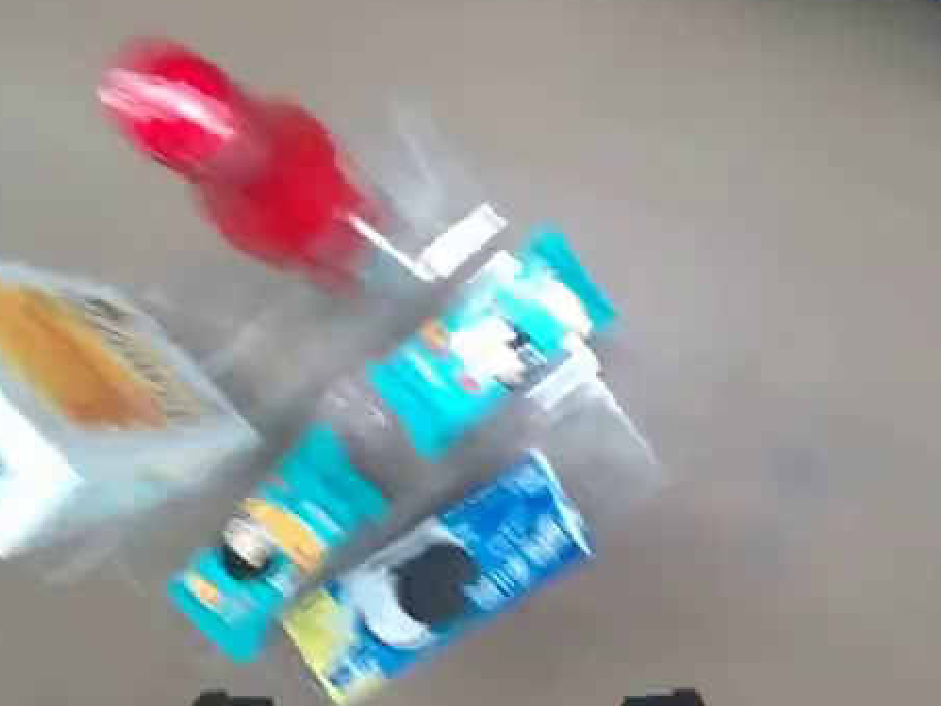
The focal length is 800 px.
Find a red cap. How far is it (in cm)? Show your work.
Position in the image: (164, 95)
Edge pixels: (135, 144), (208, 62)
Size in pixels = √((208 − 135)² + (144 − 62)²) = 110 px
Actual size ≈ 2.7 cm
Depth = focal length × actual size ÷ size in pixels = 800 × 2.7 ÷ 110 = 19.6 cm
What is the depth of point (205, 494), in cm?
54.2
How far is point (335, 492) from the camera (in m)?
0.410
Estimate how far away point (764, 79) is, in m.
0.499
